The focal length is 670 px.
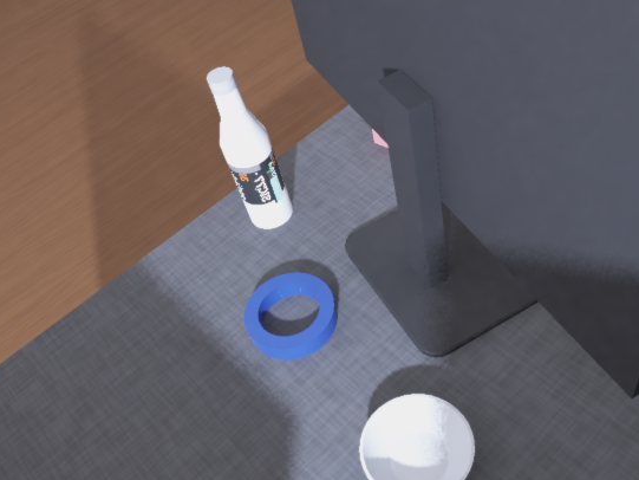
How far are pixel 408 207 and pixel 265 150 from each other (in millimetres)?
213

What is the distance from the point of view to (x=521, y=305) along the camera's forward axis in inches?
29.85

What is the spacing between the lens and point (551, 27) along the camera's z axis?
1.326 feet

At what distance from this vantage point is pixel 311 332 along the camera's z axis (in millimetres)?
776

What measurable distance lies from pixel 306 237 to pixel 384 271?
13.1 centimetres

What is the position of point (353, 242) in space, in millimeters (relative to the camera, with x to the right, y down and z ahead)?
(44, 4, 870)

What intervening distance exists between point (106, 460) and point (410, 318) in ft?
1.234

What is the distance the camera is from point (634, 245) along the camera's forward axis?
0.427 m

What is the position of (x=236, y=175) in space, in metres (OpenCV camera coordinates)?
(-0.104, -0.081, 0.864)

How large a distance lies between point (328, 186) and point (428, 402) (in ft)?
1.254

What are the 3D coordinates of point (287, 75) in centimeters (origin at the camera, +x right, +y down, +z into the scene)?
(-10.4, -54.3, 225.8)

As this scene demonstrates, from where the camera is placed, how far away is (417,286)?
80.5 cm

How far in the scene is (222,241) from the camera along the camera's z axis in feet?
3.061

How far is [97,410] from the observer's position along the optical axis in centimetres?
79.6

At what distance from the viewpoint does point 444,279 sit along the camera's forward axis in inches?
31.47

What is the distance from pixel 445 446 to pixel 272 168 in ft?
1.325

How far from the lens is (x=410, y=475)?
66.4cm
